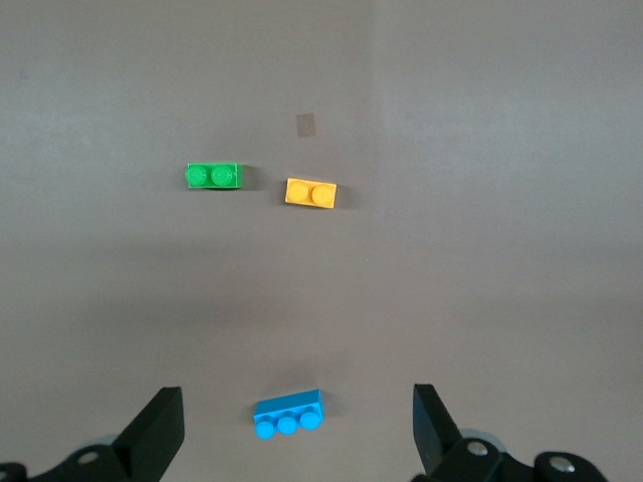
Could you tell me the side and height adjustment to line the gripper up with the green brick (cm)? A rough figure will do.
14 cm to the left; 12 cm up
How far are the fingers' ends from the yellow block (cm)? A rough figure will do.
34 cm
How far forward must the end effector still travel before its fingertips draw even with the green brick (cm)? A rough figure will do.
32 cm
